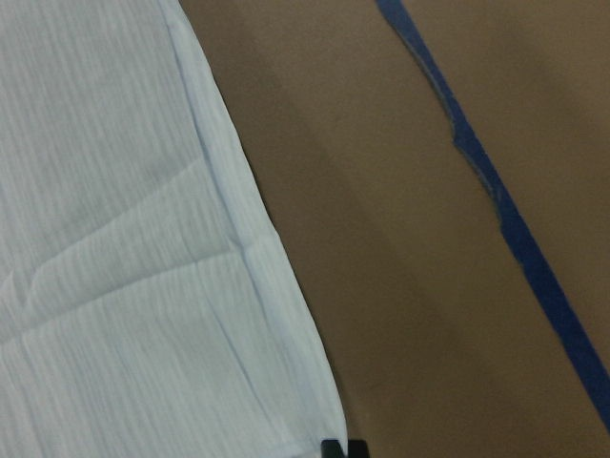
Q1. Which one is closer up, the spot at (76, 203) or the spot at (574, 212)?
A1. spot at (574, 212)

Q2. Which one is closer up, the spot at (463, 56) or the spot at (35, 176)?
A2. spot at (463, 56)

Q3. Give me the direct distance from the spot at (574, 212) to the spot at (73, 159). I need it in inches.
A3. 9.2

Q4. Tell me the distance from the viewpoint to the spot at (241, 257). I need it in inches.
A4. 8.0

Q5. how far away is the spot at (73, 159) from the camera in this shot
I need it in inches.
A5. 8.9

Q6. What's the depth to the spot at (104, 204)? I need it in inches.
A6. 8.7

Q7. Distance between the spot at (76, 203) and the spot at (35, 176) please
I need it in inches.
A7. 1.1

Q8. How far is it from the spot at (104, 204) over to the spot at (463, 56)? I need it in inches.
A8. 7.2

